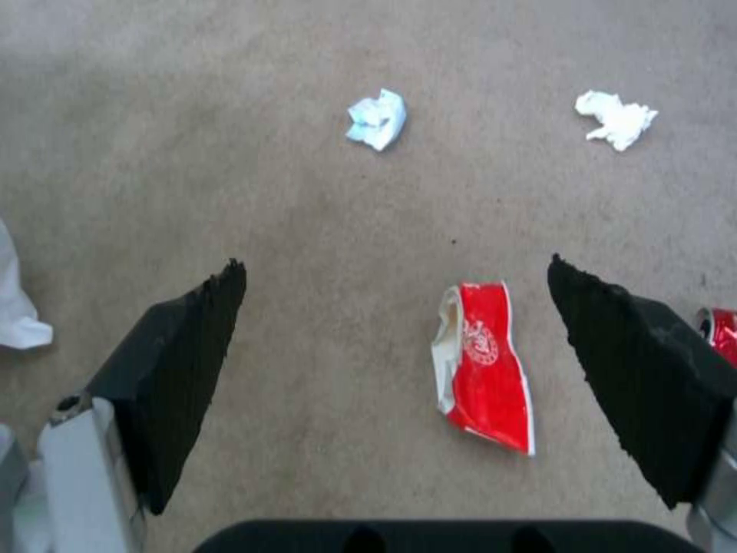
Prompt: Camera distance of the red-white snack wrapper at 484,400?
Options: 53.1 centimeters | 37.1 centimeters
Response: 37.1 centimeters

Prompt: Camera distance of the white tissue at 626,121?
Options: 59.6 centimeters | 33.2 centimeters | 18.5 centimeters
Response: 59.6 centimeters

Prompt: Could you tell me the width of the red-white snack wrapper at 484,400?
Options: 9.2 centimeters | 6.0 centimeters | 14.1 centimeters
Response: 9.2 centimeters

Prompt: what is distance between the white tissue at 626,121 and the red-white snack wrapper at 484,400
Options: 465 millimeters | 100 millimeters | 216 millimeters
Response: 465 millimeters

